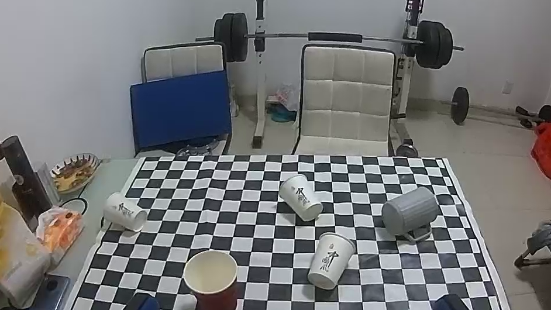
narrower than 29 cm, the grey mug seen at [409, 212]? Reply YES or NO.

YES.

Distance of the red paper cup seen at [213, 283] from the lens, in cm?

56.5 cm from the camera.

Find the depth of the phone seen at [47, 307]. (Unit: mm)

The depth is 591 mm.

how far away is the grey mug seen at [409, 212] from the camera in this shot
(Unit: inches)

Roughly 28.9 in from the viewpoint.

